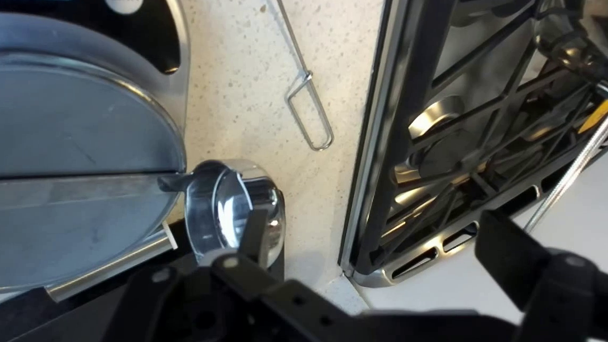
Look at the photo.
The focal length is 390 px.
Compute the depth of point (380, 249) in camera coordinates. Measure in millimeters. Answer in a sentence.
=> Point (380, 249) appears at a camera distance of 520 mm.
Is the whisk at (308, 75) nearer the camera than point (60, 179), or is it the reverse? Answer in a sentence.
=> Of the whisk at (308, 75) and point (60, 179), the shallower in depth is point (60, 179).
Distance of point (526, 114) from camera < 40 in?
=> yes
